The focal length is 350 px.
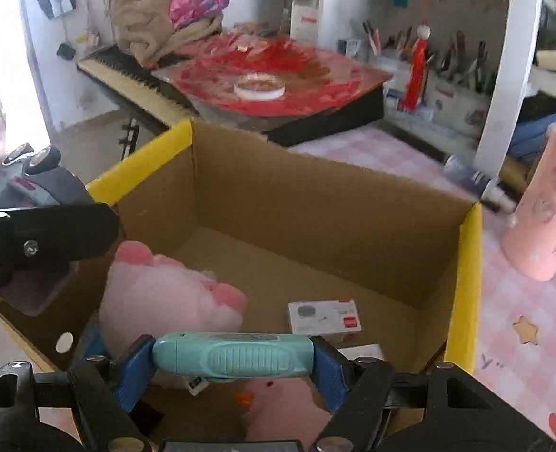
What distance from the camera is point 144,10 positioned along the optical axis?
2.690ft

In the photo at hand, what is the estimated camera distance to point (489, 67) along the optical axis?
537mm

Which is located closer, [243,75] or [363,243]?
[363,243]

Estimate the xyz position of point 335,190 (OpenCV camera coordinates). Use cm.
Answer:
(4.2, -2.6, 25.6)

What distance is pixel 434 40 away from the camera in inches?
25.07

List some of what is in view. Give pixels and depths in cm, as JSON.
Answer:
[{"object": "teal case", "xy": [233, 356], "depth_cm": 11.8}, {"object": "box", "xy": [464, 276], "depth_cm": 18.0}]

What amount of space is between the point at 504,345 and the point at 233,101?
445mm

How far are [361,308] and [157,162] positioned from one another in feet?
0.656

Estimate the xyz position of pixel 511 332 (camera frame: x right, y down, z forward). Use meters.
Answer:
(0.226, 0.092, 0.273)

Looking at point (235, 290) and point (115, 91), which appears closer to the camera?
point (235, 290)

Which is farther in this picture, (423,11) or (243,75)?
(423,11)

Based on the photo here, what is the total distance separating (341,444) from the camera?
55mm

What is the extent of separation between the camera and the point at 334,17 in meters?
0.647

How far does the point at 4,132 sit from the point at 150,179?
268.6 centimetres

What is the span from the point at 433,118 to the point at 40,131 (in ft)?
8.086

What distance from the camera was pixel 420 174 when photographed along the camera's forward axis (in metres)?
0.464

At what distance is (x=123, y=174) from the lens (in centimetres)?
22.6

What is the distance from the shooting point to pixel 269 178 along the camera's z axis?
0.909ft
